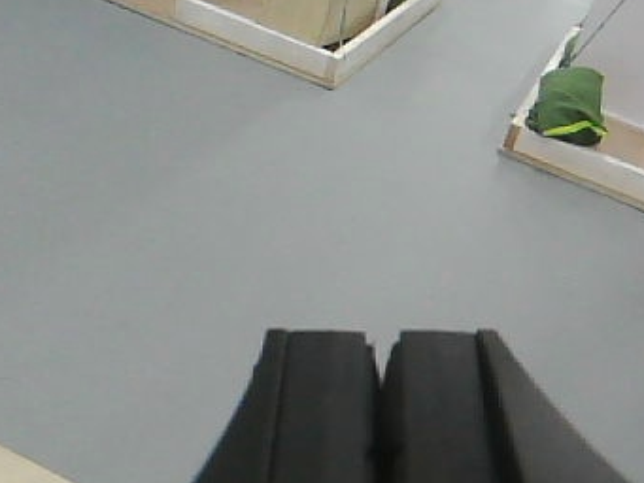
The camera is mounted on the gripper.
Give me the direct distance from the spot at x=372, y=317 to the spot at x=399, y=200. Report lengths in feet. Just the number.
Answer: 1.5
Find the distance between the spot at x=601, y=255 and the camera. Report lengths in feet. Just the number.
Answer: 7.1
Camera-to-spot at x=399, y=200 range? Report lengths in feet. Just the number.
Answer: 7.1
